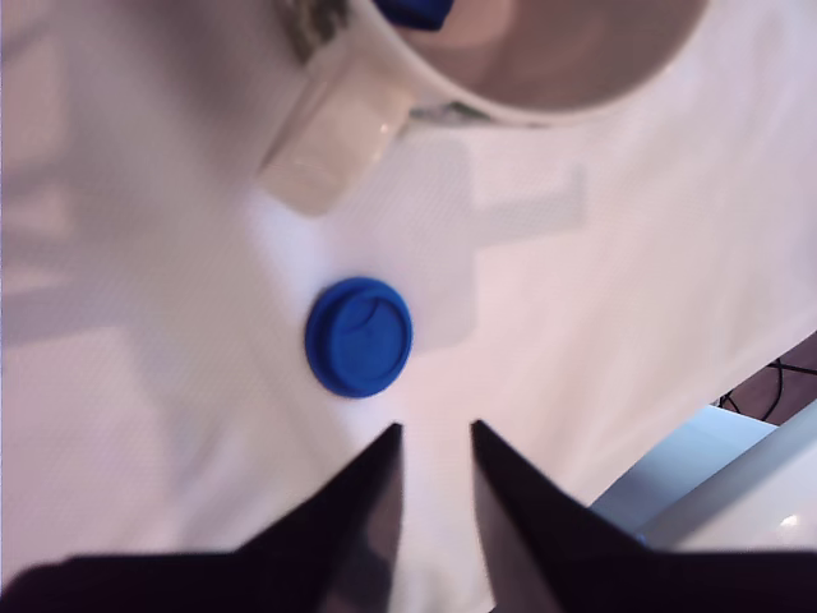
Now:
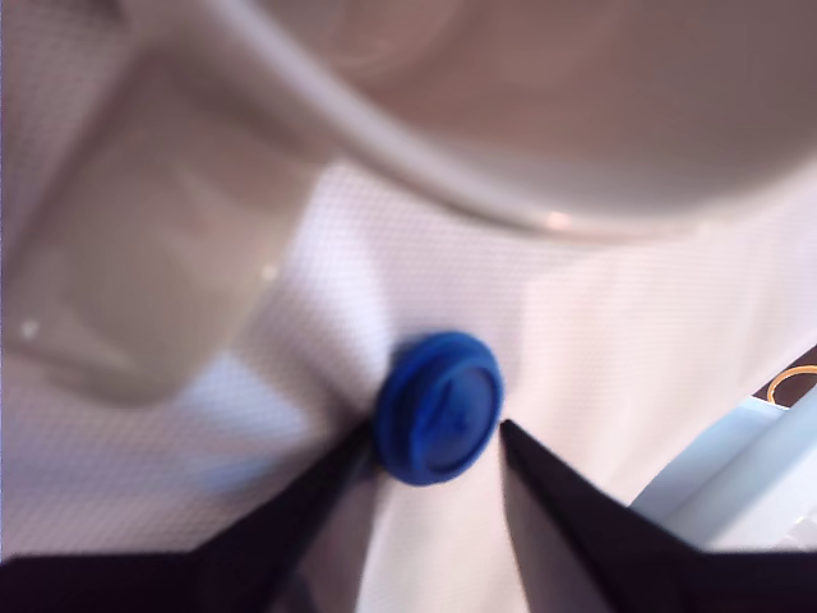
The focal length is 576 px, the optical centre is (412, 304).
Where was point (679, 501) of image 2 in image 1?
[698, 483]
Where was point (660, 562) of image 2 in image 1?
on the gripper
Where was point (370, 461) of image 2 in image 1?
on the gripper
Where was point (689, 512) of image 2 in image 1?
[706, 491]
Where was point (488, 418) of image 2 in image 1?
moved
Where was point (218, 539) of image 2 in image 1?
on the gripper
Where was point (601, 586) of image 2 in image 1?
on the gripper
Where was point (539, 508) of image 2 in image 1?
on the gripper
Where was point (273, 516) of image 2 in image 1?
on the gripper
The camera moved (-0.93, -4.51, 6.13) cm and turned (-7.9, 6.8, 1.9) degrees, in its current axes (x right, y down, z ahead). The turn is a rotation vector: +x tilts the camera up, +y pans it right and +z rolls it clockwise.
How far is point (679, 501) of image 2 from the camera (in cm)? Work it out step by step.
Match in image 1: (698, 483)
Lens distortion: small
With the camera's turn undone = (698, 483) rotated by (7.9, -6.8, -1.9) degrees = (614, 385)
Disparity in y = 385 - 501 = -116 px
Pixels from centre = 385 - 304 = 81 px
Depth = (focal length * move down - pixels from centre * move ahead) / disparity = (576 * (-4.51) - 81 * 6.13) / (-116) = (-2597.76 - 496.53) / (-116) = -3094.29 / (-116) = 26.7 cm
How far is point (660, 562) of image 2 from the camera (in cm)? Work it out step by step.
Match in image 1: it moves with the camera, so can't triangulate
Estimated depth ~ 6.1 cm
